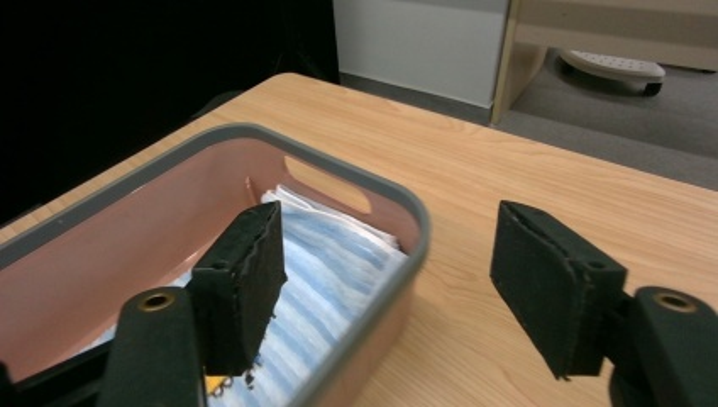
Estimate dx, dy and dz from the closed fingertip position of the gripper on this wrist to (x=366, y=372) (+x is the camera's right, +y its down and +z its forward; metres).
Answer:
(-0.004, 0.087, 0.091)

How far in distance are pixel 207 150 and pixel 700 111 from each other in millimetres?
1766

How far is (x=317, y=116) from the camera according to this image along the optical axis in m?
0.446

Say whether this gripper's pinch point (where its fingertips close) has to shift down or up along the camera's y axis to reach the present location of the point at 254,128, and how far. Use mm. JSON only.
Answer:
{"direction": "up", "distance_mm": 62}

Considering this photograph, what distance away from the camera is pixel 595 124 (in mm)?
1355

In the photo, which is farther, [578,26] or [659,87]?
[659,87]

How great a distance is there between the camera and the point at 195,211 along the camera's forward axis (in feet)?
0.946

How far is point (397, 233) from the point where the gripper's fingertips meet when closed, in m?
0.110

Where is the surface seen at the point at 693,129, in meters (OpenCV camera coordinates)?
(1.172, -0.256, 1.279)

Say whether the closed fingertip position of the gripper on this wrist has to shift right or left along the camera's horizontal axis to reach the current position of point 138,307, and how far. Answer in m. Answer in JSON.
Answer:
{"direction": "left", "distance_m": 0.047}

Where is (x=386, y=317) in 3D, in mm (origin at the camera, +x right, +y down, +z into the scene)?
(14, 58, 186)

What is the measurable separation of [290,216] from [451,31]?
124.6cm

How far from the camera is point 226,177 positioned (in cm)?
29.6

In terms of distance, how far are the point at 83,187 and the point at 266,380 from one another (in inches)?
12.58

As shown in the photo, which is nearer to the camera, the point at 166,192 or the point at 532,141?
the point at 166,192

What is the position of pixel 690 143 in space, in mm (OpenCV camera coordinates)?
(1116, -201, 1229)

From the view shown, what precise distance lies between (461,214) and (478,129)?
13.1cm

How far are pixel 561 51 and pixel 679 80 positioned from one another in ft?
1.540

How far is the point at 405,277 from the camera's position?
0.553 feet

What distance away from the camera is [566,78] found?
1.608 metres

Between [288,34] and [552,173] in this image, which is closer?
[552,173]

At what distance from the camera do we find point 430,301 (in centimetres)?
25.3

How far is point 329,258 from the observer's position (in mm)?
244

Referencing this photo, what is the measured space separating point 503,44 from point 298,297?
1262 millimetres

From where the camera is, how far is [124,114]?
1.285m

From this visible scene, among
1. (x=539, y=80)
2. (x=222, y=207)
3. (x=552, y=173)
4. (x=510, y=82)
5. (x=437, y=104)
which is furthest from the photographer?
(x=539, y=80)

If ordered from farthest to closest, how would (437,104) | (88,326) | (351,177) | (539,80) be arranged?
(539,80), (437,104), (88,326), (351,177)
